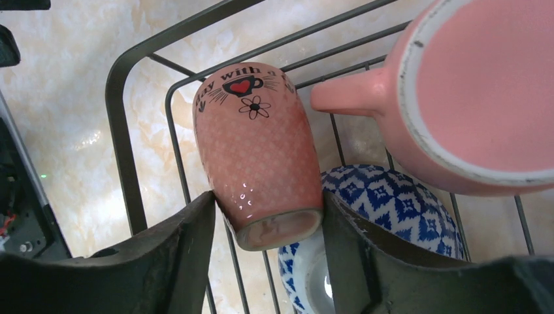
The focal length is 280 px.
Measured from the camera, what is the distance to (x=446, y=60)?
0.078 meters

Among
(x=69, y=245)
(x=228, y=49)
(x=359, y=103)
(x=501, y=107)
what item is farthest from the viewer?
(x=69, y=245)

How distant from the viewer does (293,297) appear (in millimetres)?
168

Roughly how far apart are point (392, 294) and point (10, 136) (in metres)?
0.510

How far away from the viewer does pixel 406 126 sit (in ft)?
0.276

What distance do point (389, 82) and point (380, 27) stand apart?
14.0 centimetres

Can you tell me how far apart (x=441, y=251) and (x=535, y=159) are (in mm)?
87

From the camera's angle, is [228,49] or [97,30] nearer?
[228,49]

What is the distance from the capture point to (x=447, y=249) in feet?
0.476

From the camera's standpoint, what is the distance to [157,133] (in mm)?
287

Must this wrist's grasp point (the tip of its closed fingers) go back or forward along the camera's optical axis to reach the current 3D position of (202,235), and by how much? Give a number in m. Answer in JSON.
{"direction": "back", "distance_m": 0.038}

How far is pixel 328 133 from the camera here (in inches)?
8.67

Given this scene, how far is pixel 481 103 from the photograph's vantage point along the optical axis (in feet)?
0.243

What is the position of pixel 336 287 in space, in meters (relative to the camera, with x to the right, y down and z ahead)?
(0.024, 0.051, 0.112)

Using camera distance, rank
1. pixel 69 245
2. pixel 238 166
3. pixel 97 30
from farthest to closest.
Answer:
pixel 69 245
pixel 97 30
pixel 238 166

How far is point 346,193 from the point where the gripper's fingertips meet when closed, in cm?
4.4

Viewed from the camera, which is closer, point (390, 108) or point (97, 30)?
point (390, 108)

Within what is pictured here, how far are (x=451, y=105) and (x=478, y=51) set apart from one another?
0.015 meters

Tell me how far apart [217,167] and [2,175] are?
0.395 m

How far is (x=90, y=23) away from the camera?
31.5 cm

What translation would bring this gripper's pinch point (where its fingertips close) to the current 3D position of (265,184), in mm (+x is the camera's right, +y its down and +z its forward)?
(-1, -9, -26)

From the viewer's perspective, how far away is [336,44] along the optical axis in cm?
21.4

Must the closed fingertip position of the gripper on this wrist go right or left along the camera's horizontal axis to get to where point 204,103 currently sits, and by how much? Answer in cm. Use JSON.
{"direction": "left", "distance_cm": 3.3}

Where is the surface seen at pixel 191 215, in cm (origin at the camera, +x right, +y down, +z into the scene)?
(-3.2, 2.1, 10.6)

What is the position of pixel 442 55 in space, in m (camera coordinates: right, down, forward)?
(0.046, -0.029, 0.078)

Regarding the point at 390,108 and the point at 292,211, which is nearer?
the point at 390,108

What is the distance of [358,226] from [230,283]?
0.667 feet
